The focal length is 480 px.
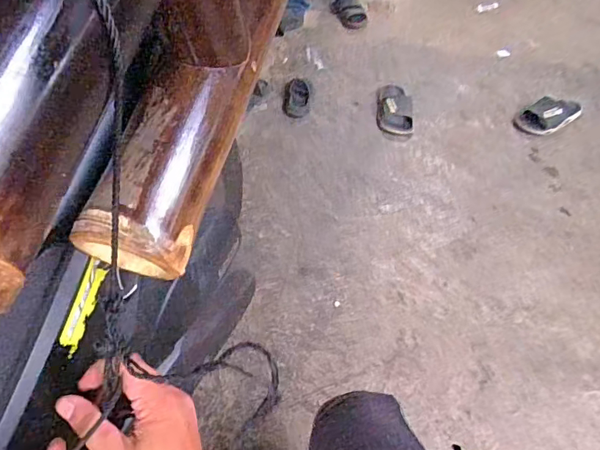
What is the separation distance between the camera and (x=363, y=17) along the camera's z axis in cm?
197.5

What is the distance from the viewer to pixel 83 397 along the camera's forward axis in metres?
0.367

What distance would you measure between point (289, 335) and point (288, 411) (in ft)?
0.524

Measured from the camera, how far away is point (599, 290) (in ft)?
3.538

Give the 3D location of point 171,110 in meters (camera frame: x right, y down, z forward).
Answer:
(-0.089, -0.079, 0.333)

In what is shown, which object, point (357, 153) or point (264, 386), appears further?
point (357, 153)

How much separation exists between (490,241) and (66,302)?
1094 mm

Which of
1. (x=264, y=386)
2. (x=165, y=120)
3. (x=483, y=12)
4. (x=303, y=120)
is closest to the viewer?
(x=165, y=120)

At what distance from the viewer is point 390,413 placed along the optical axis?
2.065ft

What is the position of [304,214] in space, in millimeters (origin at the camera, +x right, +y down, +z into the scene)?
(12, -26, 1245)

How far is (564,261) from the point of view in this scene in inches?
43.69

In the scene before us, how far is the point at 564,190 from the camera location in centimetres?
140.7

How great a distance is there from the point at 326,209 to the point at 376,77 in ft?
2.208

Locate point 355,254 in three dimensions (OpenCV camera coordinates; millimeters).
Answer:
(134, 72, 1168)

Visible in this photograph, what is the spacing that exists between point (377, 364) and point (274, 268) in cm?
31.9

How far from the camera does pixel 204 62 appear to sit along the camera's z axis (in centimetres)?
34.9

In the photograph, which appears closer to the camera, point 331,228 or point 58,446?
point 58,446

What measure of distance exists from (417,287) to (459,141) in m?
0.578

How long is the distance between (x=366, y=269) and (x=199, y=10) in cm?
87.1

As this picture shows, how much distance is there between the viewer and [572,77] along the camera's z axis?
1676 mm

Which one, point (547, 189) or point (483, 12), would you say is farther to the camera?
point (483, 12)

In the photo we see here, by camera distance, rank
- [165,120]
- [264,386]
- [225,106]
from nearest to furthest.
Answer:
1. [165,120]
2. [225,106]
3. [264,386]

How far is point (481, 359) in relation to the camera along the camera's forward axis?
38.54 inches
